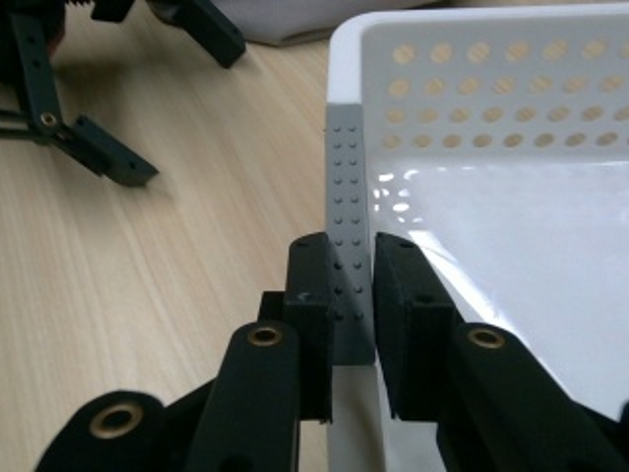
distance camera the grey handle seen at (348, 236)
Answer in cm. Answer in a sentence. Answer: The distance between the lens and the grey handle seen at (348, 236) is 9.2 cm.
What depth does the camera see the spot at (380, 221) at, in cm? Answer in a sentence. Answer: The spot at (380, 221) lies at roughly 19.9 cm from the camera.
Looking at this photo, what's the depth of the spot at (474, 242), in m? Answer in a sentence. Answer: The range from the camera to the spot at (474, 242) is 0.190 m.
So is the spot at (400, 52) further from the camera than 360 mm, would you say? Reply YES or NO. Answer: NO
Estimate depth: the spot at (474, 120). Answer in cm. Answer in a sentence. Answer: Relative to the camera, the spot at (474, 120) sits at a depth of 19.2 cm.
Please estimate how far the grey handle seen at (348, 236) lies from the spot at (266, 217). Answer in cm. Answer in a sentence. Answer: From the grey handle seen at (348, 236) to the spot at (266, 217) it is 11.2 cm.
